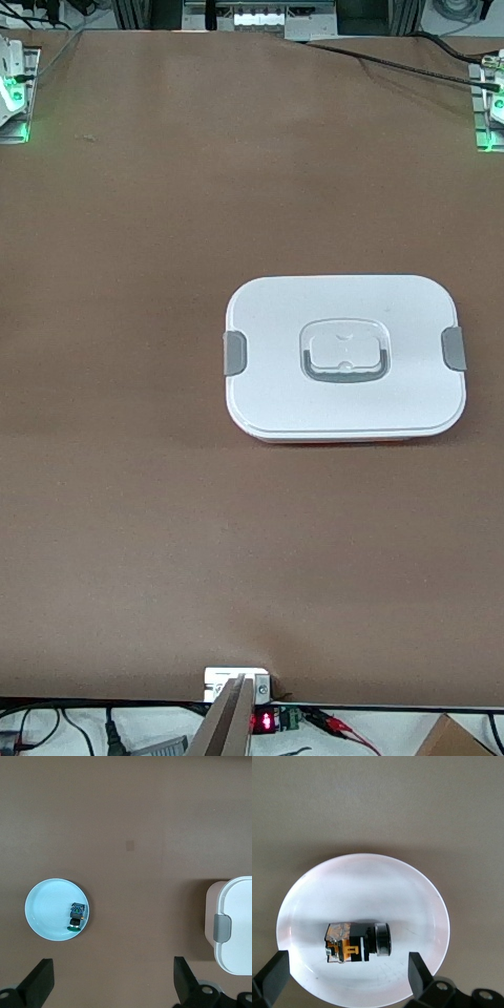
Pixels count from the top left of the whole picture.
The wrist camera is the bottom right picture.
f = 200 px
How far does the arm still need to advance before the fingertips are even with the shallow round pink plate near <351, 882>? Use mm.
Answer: 60
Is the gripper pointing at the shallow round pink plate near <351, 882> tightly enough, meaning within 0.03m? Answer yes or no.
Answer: No
